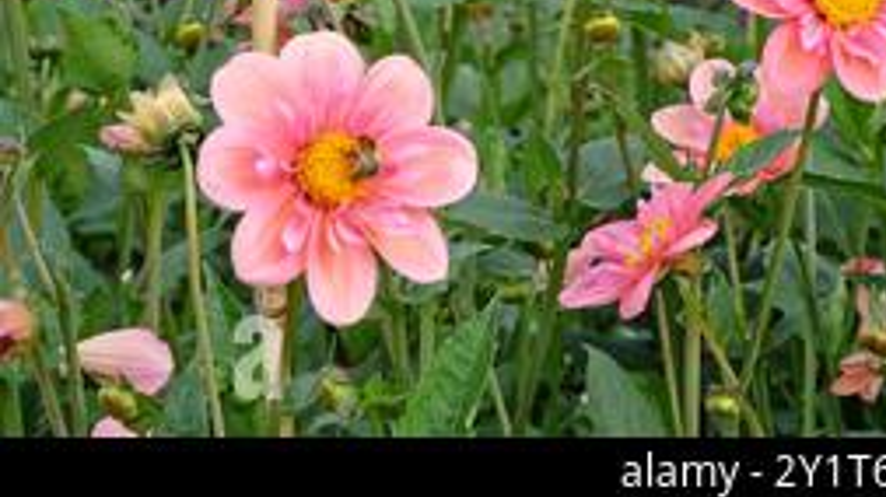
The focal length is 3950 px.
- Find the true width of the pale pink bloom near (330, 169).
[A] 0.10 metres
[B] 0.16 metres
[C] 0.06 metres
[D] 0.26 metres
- A
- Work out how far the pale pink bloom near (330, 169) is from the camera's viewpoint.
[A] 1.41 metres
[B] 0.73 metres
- A
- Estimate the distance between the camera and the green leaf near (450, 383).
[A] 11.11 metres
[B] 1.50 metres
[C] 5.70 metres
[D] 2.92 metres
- B
